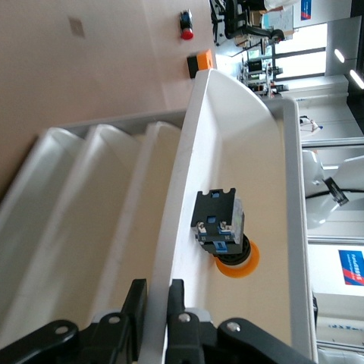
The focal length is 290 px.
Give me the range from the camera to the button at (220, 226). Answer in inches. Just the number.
8.7

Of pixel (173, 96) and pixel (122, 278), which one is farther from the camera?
pixel (173, 96)

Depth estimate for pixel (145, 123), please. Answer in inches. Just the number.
12.3

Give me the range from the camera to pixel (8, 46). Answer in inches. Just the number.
12.0

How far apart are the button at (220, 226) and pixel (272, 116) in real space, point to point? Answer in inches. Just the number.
5.5

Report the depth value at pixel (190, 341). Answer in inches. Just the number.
3.8

